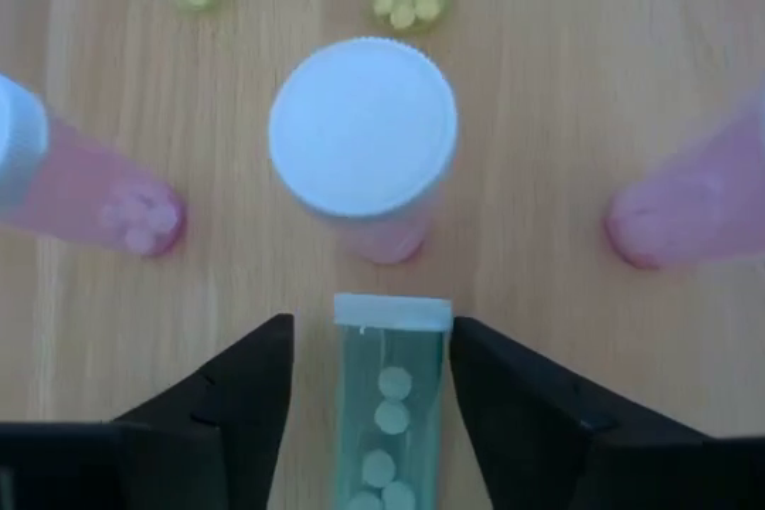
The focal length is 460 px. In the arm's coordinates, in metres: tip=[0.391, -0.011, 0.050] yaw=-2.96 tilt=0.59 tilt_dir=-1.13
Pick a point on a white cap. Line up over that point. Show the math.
White cap: at (364, 114)
Spot straight below the gripper: (375, 339)
Offset right in the picture ≈ 0.003 m
Offset up in the picture ≈ 0.028 m
Picture right, in the arm's axes = (cos(yaw), sin(yaw)) = (cos(-2.96), sin(-2.96)) = (-0.984, -0.181)
Picture up, in the arm's axes = (-sin(yaw), cos(yaw)) = (0.181, -0.984)
Move = offset right × picture right + offset up × picture up = 0.003 × (-0.984, -0.181) + 0.028 × (0.181, -0.984) = (0.002, -0.028) m
Goal = tip + move = (0.391, -0.011) + (0.002, -0.028) = (0.393, -0.039) m
Length of the move = √(0.002² + (-0.028)²) = 0.028 m
Lined up already (within 0.02 m)? 0.028 ≥ 0.02, so no
